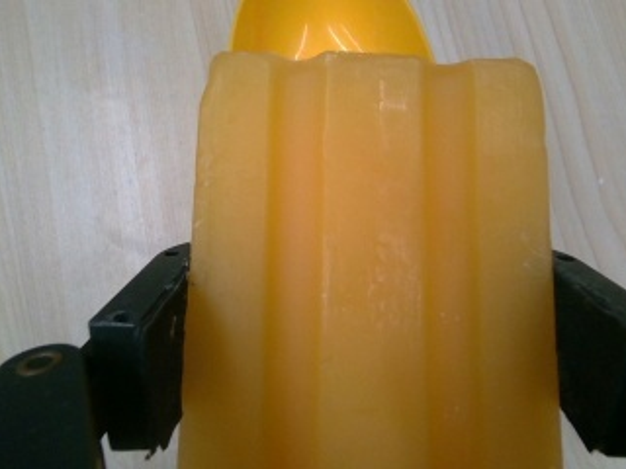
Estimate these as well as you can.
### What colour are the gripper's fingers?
Black

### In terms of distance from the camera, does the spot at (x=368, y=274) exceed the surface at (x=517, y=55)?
no

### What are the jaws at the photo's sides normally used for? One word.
Gripping

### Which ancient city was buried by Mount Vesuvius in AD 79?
Pompeii

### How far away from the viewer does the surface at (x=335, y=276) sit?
Somewhere near 75 mm.

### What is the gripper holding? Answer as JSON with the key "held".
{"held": "ribbed yellow-orange block"}

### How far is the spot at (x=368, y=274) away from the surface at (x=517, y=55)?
Approximately 197 mm.

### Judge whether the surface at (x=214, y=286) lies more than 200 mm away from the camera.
no

